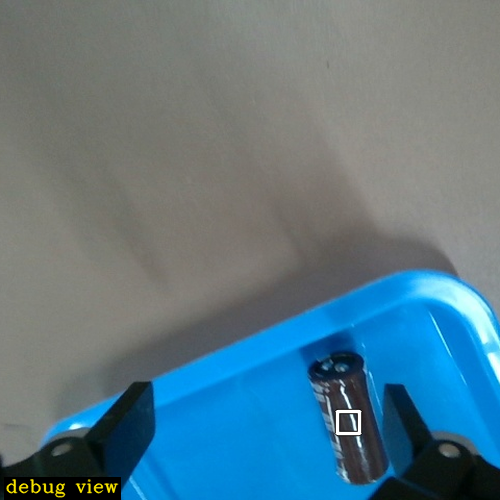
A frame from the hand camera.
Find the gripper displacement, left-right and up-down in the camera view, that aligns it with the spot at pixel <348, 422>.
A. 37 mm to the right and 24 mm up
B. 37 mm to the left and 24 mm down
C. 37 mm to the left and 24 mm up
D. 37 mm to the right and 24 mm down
D. 37 mm to the right and 24 mm down
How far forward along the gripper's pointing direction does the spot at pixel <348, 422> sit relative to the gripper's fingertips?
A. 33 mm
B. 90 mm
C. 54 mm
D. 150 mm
A. 33 mm
